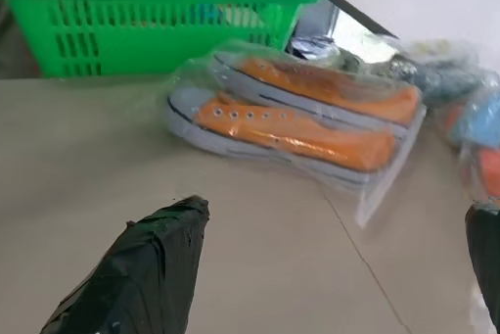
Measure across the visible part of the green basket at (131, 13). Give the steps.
Real span ≈ 34.5 cm
Opposite edges: (14, 13), (298, 13)
Span in pixels = 298 - 14 = 284 px
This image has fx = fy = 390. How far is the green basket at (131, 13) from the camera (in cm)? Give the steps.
Depth = focal length × real span / span in pixels = 390 × 34.5 / 284 = 47.4 cm
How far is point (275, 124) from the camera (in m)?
0.422
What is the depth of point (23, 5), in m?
0.411
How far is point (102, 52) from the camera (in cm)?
48.8
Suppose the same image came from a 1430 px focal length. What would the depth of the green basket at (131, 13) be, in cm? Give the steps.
Depth = focal length × real span / span in pixels = 1430 × 34.5 / 284 = 173.7 cm
